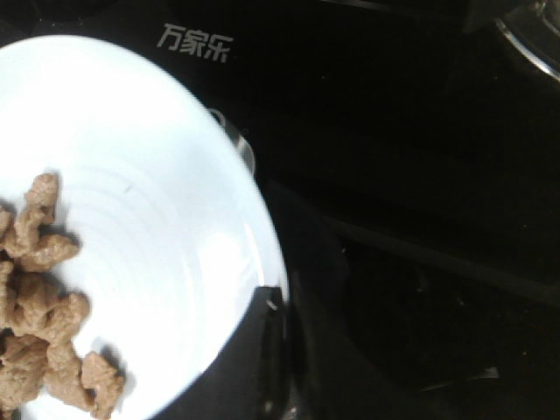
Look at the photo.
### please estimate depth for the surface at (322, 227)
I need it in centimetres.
20.8 centimetres.

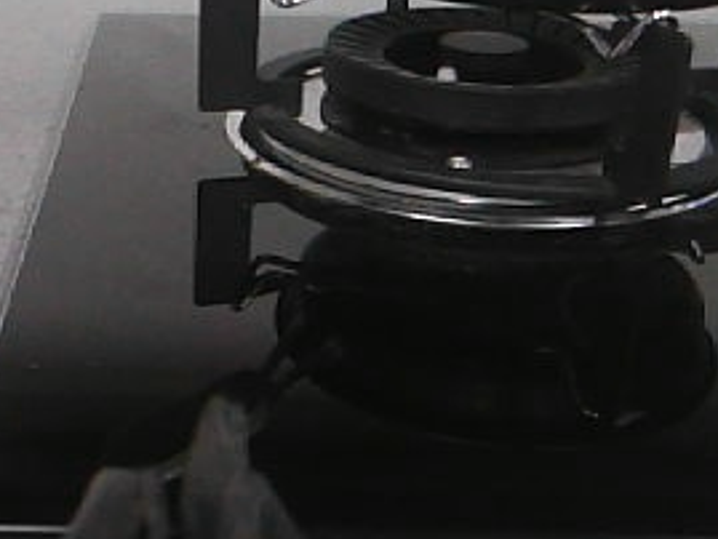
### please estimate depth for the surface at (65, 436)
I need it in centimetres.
28.2 centimetres.

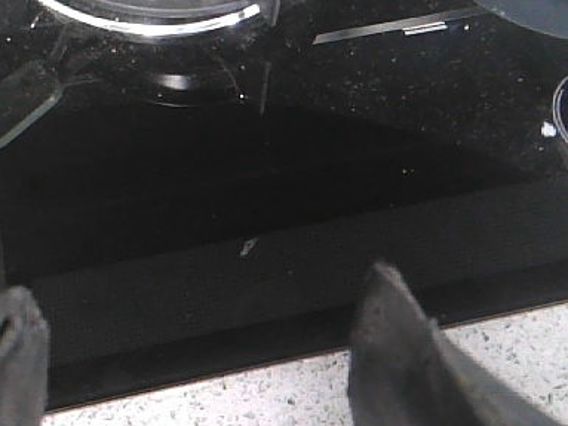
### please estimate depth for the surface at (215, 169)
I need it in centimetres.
30.3 centimetres.

